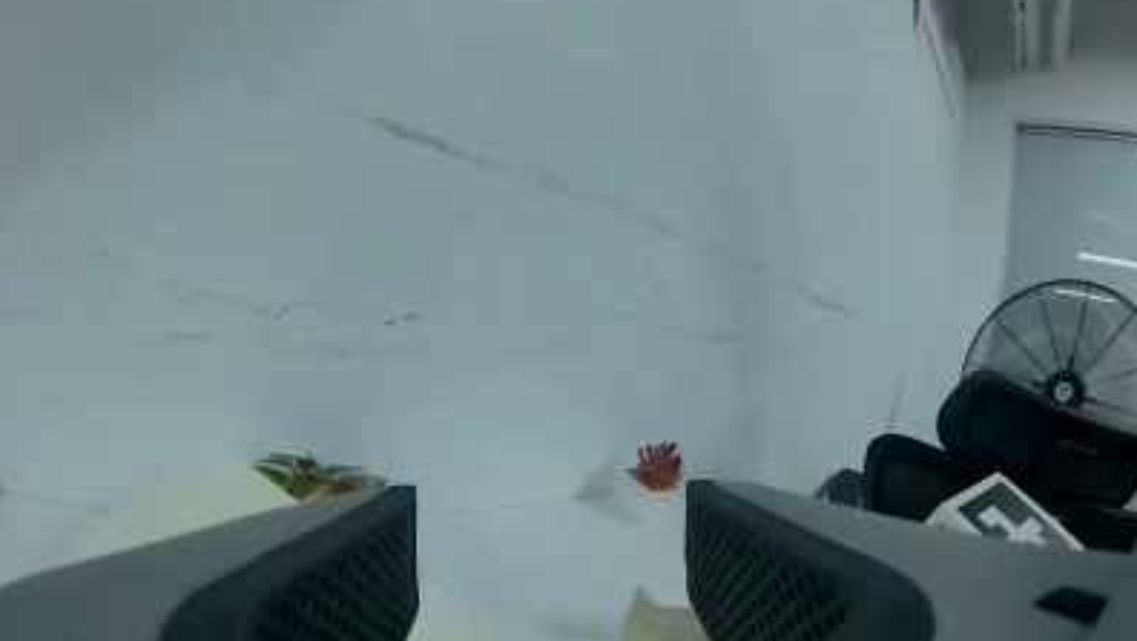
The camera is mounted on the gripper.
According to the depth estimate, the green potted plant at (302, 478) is 10.3 inches from the camera.
